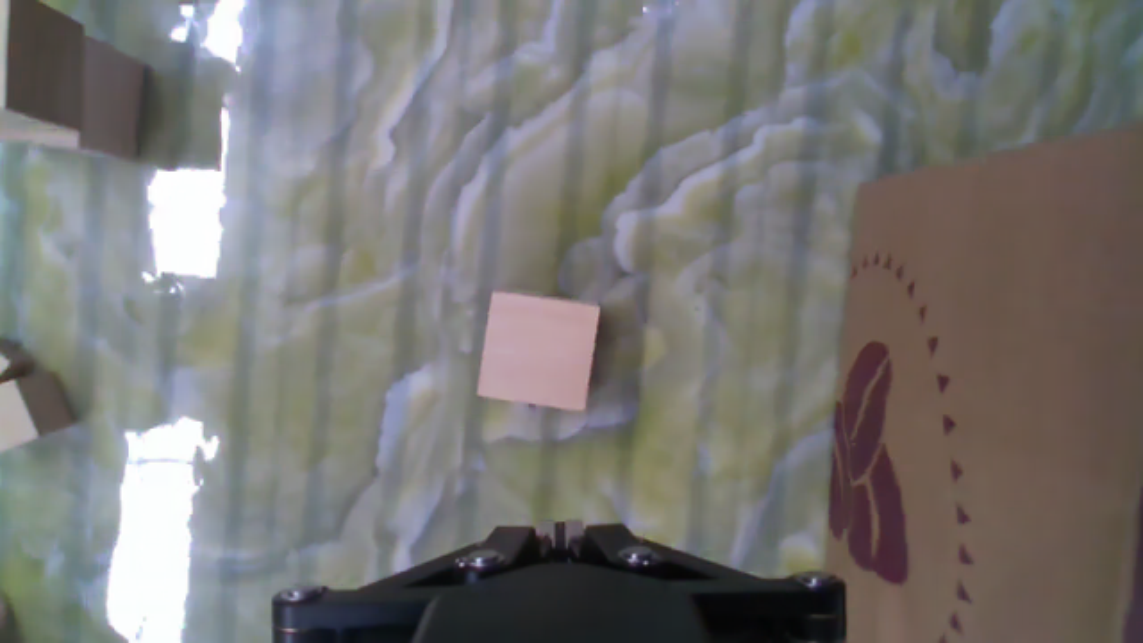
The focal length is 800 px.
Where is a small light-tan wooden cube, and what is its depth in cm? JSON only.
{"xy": [542, 329], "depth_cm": 36.7}
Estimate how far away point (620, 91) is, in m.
0.404
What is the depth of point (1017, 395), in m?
0.256
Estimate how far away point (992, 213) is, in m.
0.273
